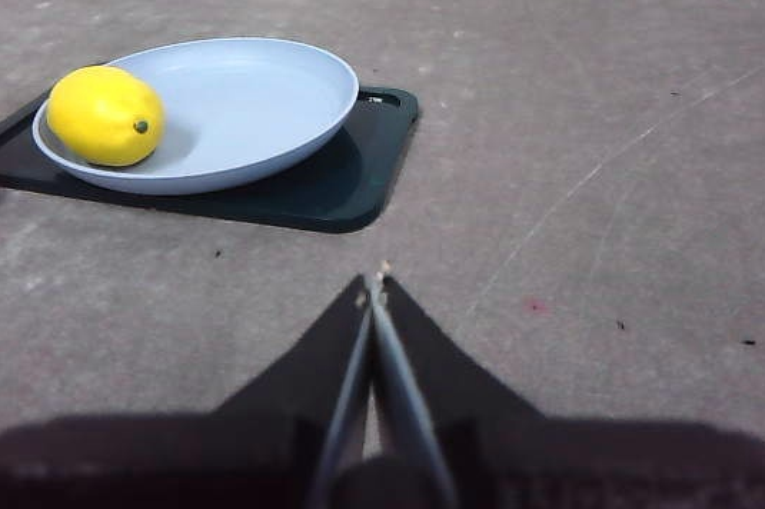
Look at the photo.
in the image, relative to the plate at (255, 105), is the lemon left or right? left
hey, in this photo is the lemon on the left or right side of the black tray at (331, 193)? left
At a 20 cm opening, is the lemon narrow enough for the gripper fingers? yes
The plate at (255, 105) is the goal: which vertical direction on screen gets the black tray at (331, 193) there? up
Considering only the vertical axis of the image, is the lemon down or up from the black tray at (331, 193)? up
